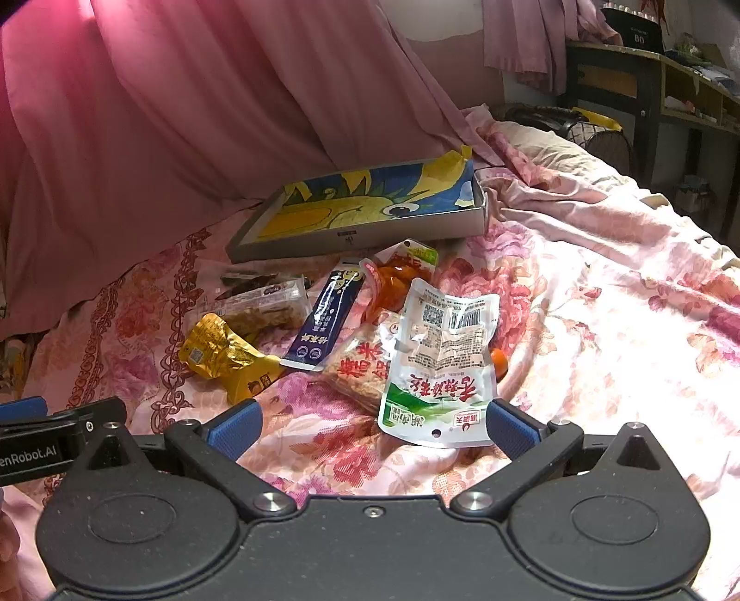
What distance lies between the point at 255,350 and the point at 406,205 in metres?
0.316

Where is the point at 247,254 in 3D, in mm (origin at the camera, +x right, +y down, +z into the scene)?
(-174, -89, 450)

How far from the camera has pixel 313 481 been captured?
0.789 feet

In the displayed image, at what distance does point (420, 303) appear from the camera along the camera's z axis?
1.069ft

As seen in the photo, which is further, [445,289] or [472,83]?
[472,83]

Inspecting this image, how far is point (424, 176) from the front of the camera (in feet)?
1.881

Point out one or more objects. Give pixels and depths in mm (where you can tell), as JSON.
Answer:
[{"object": "crumpled gold foil packet", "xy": [227, 353], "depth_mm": 322}, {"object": "clear rice-cracker bag", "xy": [358, 370]}, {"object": "dark blue stick sachet", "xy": [326, 318], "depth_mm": 359}, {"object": "white-and-green sealed pouch", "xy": [440, 364], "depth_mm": 292}]

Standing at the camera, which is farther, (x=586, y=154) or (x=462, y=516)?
(x=586, y=154)

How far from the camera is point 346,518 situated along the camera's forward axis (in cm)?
5.3

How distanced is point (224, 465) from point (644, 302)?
42.4 centimetres

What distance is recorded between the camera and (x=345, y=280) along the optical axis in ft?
1.289

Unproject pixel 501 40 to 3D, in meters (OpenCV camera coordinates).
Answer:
(0.329, -0.721, 0.633)

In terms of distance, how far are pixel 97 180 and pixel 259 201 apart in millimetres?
377

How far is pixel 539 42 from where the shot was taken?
57.9 centimetres

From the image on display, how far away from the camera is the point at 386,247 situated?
1.369 feet

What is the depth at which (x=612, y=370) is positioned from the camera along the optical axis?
258mm

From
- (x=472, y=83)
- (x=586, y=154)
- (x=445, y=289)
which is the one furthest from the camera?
(x=472, y=83)

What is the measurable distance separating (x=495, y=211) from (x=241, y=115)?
52.5 cm
